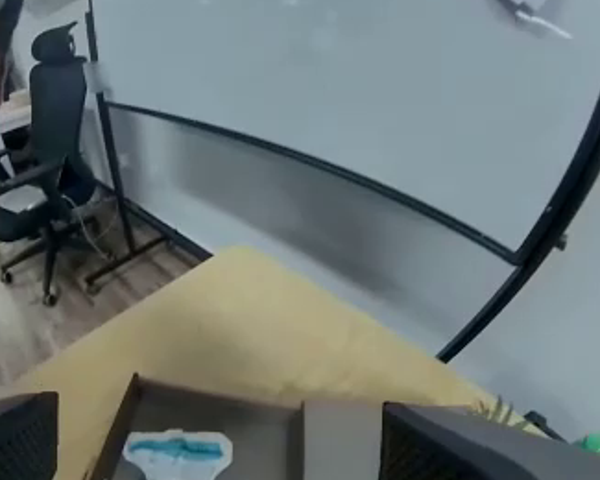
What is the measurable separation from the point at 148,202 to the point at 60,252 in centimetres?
72.6

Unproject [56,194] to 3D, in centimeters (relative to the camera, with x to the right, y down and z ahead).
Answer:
(-110.0, -25.1, 97.5)

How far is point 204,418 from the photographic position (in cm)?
22.5

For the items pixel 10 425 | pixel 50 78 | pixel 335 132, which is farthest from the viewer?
pixel 50 78

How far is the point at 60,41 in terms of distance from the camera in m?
0.95

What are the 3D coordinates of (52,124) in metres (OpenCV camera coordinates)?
(-1.261, -0.682, 1.077)

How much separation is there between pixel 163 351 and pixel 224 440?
137mm

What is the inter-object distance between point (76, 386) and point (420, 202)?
540mm

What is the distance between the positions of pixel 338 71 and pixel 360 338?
397 millimetres

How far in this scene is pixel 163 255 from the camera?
1549 mm

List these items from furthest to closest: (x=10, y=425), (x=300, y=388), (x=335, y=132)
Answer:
(x=335, y=132) → (x=300, y=388) → (x=10, y=425)

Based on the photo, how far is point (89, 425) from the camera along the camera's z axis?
186 millimetres

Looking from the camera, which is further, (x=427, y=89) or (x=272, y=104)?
(x=272, y=104)

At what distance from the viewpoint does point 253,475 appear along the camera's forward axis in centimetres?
19.3

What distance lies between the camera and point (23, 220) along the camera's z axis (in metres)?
0.85

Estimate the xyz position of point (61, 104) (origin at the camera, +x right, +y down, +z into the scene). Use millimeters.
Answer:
(-1167, -766, 1051)

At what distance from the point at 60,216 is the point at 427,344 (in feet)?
5.40

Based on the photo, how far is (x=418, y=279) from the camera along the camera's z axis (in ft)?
2.74

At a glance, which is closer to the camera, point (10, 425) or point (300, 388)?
point (10, 425)

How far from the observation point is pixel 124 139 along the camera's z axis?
1363 mm

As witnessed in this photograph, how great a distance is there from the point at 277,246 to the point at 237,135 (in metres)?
0.57

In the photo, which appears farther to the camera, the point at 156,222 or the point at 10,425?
the point at 156,222

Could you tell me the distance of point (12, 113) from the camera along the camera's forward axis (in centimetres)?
113.6
